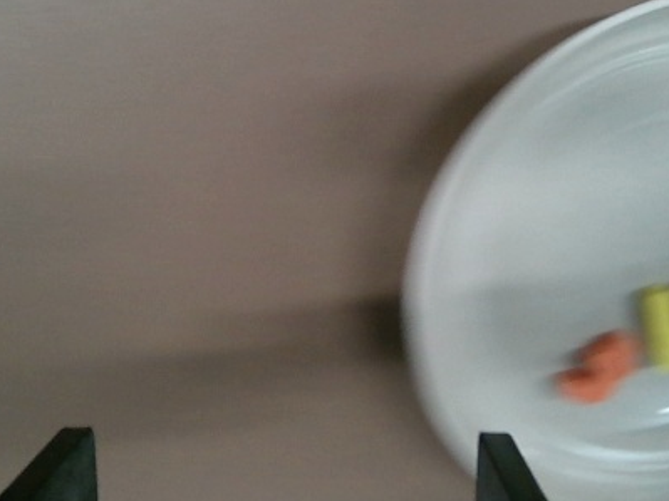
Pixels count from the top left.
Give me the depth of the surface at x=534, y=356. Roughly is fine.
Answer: 248 mm, roughly.
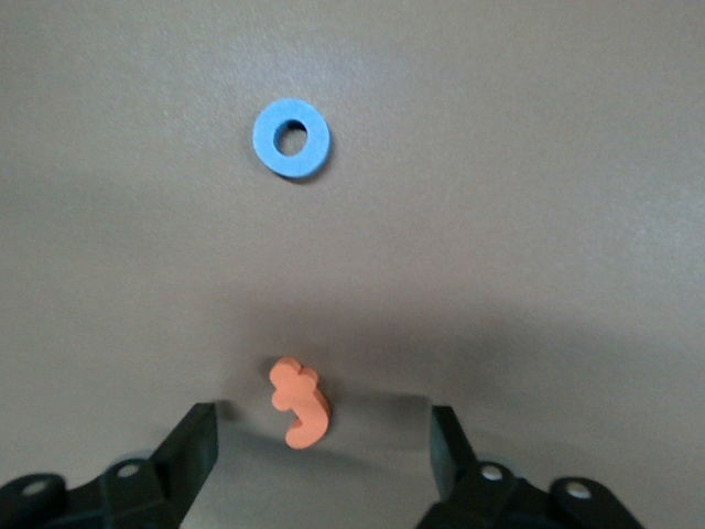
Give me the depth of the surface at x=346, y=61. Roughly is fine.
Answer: 144 mm, roughly.
